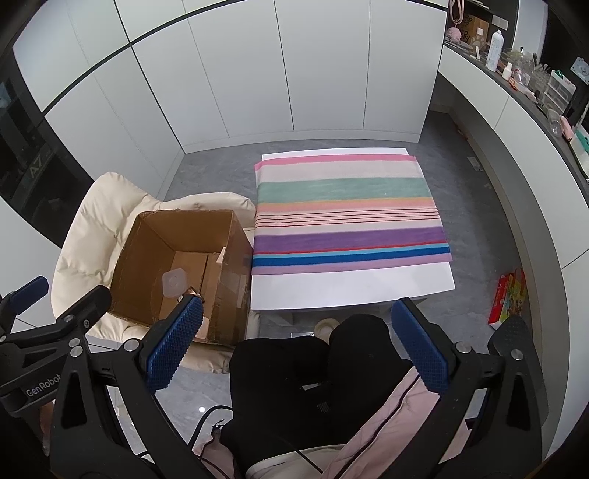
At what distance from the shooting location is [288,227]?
0.640 meters

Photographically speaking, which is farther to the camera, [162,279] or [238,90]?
[238,90]

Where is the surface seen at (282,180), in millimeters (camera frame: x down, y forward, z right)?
(-173, 728, -42)

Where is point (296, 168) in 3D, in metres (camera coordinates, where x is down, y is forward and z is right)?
(-0.218, 0.749, 0.002)

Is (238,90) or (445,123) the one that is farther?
(445,123)

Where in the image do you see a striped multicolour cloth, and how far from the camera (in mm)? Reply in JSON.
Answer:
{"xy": [350, 217], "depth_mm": 636}

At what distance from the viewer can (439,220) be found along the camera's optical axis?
599mm

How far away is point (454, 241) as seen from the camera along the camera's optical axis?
102.9cm

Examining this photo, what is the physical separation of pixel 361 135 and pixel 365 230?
3.598 feet

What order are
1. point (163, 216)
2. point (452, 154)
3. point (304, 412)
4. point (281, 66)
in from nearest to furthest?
point (304, 412), point (163, 216), point (281, 66), point (452, 154)

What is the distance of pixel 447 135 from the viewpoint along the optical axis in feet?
4.751

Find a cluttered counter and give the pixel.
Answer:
[534,77]

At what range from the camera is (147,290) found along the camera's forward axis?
0.547 m

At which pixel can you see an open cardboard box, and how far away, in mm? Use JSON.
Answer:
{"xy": [236, 258], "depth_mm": 482}

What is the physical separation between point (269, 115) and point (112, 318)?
4.537 ft

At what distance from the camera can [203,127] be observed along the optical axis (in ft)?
4.604

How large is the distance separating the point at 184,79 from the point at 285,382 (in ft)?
5.141

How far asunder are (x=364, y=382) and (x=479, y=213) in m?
1.346

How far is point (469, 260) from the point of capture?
965 millimetres

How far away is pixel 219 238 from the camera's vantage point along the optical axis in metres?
0.587
